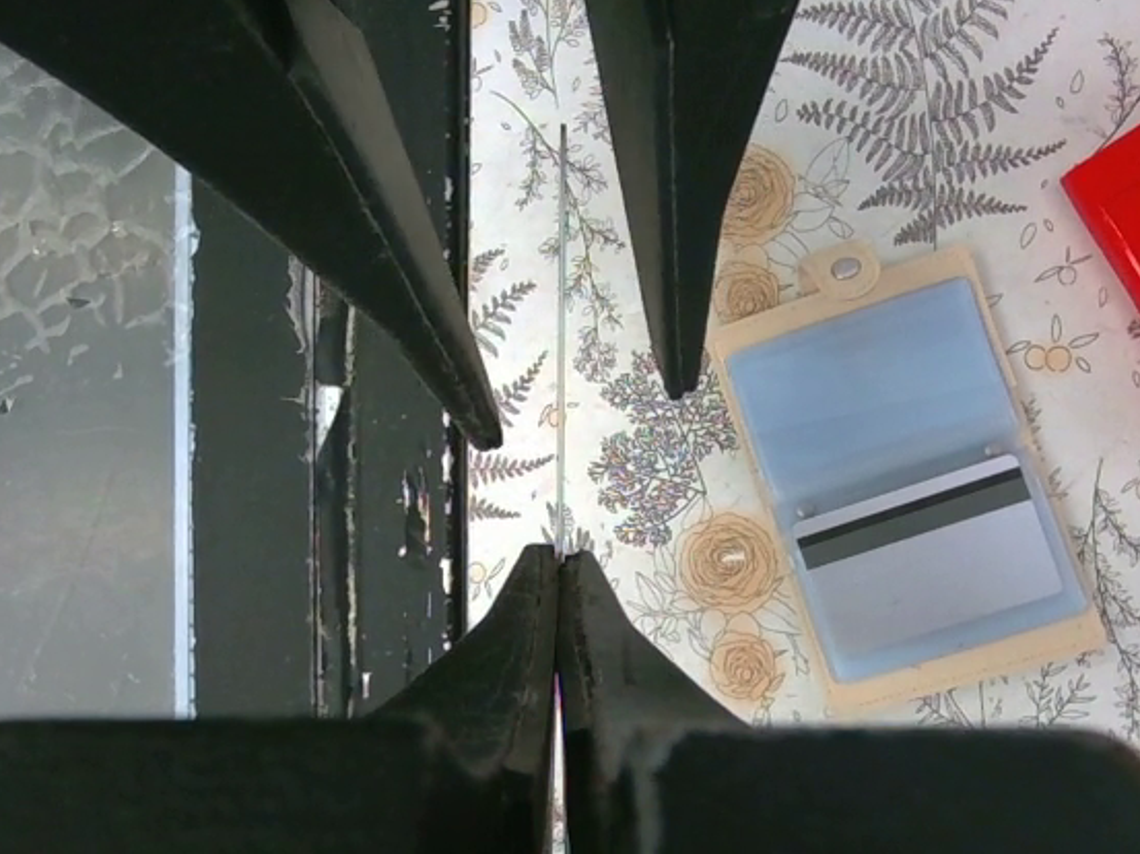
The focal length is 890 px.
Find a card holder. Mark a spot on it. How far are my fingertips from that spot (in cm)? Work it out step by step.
Where the fingertips would meet: pixel (562, 565), depth ≈ 14.9 cm
Card holder: pixel (943, 590), depth ≈ 33.5 cm
Ahead = object depth − fingertip depth = 33.5 − 14.9 = 18.6 cm
Right of the fingertips ≈ 14.2 cm
Down from the fingertips ≈ 3.3 cm
Distance = √(ahead² + right² + down²) = √(18.6² + 14.2² + 3.3²) = 23.6 cm
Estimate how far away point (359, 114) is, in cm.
10.4
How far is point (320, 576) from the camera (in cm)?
38.8
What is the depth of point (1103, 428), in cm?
33.3
